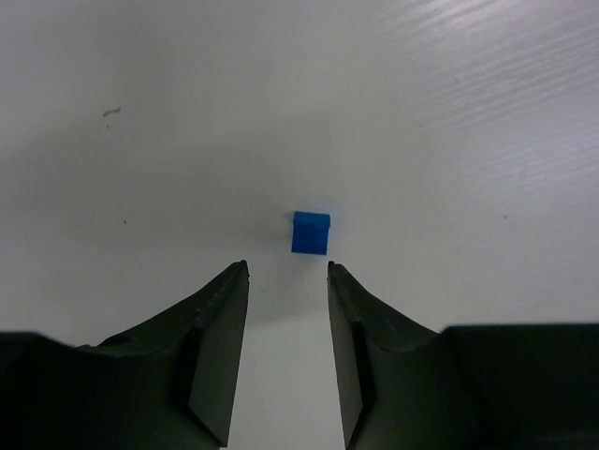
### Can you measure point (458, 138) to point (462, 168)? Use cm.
1.3 cm.

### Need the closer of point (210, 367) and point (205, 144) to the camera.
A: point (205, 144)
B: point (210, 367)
B

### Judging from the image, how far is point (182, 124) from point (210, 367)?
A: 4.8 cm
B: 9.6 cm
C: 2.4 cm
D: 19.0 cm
B

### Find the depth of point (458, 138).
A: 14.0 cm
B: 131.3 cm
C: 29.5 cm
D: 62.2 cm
A

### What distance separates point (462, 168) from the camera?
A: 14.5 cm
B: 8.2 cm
A

